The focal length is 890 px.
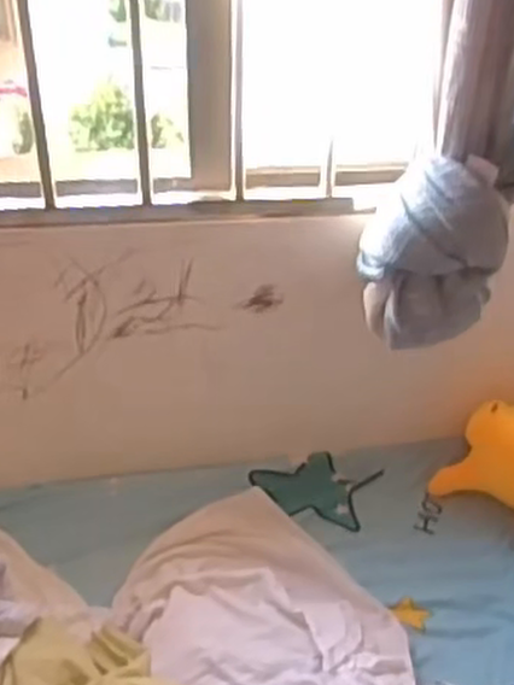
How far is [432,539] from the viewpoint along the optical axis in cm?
133.5

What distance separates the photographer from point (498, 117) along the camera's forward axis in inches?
43.53

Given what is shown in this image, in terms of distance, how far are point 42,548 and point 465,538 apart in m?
0.65

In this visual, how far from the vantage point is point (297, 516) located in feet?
4.48

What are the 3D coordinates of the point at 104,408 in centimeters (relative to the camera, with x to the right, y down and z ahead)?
(-22.8, 10.4, 136.2)

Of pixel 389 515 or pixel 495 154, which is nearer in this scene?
pixel 495 154

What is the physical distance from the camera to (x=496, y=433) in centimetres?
133.1

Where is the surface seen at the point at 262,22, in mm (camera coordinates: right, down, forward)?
(10, -377, 1176)

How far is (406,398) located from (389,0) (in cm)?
57.7

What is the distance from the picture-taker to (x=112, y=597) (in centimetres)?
123.9

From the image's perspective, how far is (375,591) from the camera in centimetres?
124.6

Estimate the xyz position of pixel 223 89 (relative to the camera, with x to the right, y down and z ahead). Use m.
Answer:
(-0.038, -0.307, 1.206)

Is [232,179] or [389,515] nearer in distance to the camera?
[232,179]

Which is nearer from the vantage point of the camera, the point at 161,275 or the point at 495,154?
the point at 495,154

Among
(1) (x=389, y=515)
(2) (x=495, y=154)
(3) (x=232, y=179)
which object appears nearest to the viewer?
(2) (x=495, y=154)

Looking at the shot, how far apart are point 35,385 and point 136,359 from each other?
5.88 inches

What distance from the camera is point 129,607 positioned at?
3.964 ft

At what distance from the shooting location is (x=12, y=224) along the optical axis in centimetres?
122.2

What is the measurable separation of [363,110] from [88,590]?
2.480 ft

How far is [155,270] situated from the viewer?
1271mm

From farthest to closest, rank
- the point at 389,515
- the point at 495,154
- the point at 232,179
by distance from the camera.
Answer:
the point at 389,515
the point at 232,179
the point at 495,154

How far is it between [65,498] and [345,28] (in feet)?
2.55

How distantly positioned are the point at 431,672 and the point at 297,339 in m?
0.53
